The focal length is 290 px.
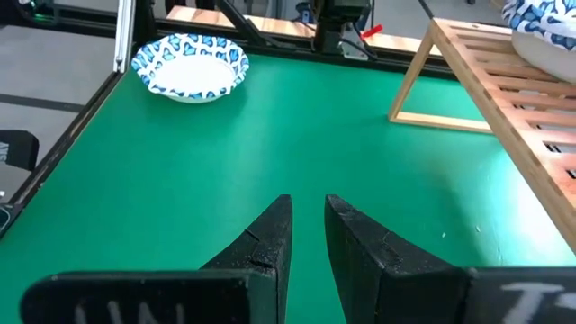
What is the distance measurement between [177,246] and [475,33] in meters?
0.44

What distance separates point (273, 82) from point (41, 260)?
0.41 m

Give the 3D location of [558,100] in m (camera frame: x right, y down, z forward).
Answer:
(0.260, -0.060, 0.280)

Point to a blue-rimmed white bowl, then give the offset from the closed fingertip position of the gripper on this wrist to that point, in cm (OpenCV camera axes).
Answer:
(547, 32), offset (23.4, -14.1, 16.6)

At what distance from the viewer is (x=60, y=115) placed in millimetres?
1693

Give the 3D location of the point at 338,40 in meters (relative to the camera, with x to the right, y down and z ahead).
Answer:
(0.102, -0.247, 0.590)

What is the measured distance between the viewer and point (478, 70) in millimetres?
302

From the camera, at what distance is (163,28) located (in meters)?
0.62

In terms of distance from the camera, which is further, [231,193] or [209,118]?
[209,118]

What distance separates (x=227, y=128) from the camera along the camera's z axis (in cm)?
44.4

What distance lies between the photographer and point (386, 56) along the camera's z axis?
0.66m

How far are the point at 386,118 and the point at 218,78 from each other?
302 millimetres

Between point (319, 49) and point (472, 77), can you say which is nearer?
point (472, 77)

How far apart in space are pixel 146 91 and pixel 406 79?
0.42 metres

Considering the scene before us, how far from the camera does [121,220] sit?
32.3 centimetres

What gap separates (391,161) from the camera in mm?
441

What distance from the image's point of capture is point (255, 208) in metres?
0.35

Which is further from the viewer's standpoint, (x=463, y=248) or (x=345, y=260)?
(x=463, y=248)
